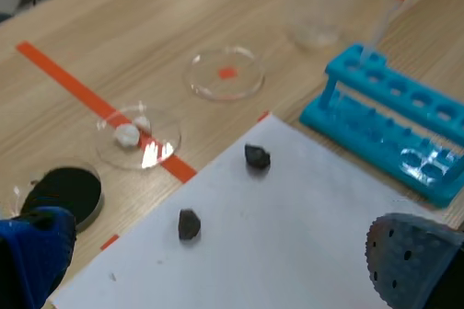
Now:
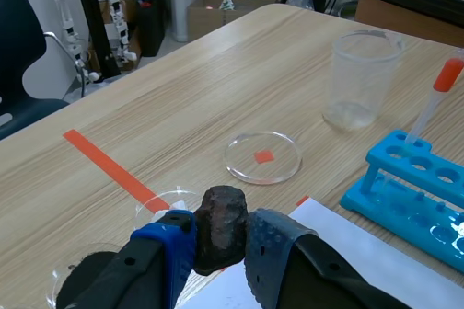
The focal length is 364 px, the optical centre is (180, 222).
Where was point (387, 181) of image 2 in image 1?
[343, 96]
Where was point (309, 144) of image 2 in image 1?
[272, 62]
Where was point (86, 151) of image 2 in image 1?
[42, 65]
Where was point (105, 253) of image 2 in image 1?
[67, 169]
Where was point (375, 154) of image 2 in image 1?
[333, 67]
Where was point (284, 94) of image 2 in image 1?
[249, 8]
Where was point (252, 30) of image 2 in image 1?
out of view
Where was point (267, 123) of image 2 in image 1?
[231, 39]
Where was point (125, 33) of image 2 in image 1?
out of view
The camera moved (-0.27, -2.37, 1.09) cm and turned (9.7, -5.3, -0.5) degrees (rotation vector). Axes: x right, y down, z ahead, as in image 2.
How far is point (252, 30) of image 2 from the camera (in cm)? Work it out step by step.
Match in image 1: out of view, so can't triangulate
Depth ≈ 65.5 cm
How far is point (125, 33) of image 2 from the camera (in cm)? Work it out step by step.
Match in image 1: out of view, so can't triangulate
Depth ≈ 181.7 cm
